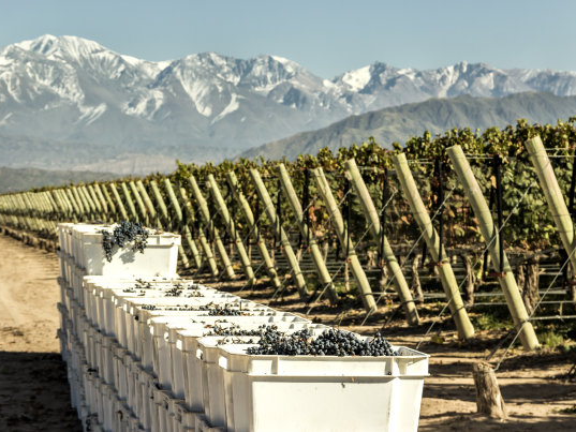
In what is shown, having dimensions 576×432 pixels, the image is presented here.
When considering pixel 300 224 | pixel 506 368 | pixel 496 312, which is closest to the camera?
pixel 506 368

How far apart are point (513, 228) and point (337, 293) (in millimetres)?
7017

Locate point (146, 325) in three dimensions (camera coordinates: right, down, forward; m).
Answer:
(-1.36, 1.05, 8.56)

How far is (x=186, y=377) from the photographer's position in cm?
723

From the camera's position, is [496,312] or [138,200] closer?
[496,312]

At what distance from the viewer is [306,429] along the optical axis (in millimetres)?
6000

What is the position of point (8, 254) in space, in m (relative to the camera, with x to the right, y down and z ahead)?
(-15.73, 2.17, 50.20)

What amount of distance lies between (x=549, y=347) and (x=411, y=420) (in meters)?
8.23

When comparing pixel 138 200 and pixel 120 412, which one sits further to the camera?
pixel 138 200

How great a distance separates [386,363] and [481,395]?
15.7 feet

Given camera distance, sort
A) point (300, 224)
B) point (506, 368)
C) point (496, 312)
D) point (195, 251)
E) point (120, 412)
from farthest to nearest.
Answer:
1. point (195, 251)
2. point (300, 224)
3. point (496, 312)
4. point (506, 368)
5. point (120, 412)

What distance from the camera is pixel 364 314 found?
19.3m

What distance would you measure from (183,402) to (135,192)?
2903 cm

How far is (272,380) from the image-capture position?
5.87 meters

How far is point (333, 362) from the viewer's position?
19.4 ft

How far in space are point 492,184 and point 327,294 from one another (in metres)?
5.41

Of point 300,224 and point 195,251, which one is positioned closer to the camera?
point 300,224

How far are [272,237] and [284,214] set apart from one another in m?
1.75

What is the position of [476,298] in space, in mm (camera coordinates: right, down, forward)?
(4188, 1832, 19856)

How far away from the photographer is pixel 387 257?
17.5 meters

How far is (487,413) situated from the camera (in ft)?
33.9

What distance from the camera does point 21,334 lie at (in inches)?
848

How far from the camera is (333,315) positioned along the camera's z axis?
20.0 metres
